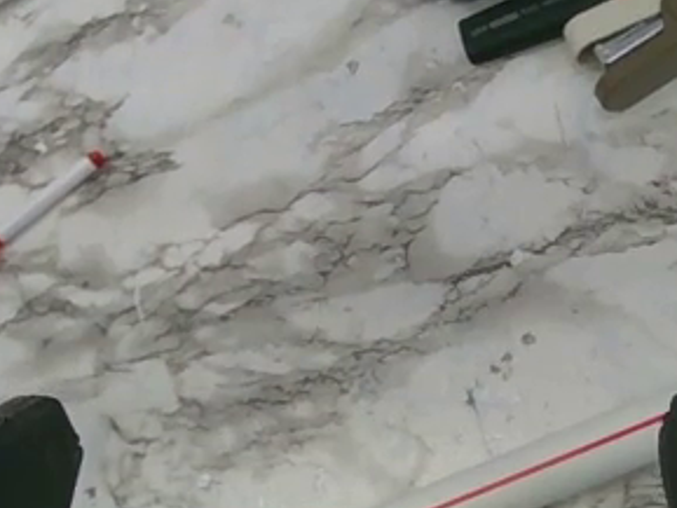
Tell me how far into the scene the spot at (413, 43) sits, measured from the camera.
about 497 millimetres
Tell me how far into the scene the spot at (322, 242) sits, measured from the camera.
about 485 millimetres
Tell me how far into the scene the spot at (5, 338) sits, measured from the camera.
about 542 millimetres
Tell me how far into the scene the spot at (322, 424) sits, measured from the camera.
about 458 millimetres
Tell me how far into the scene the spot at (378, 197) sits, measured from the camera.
about 479 millimetres
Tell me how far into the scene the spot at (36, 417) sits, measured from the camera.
about 137 millimetres
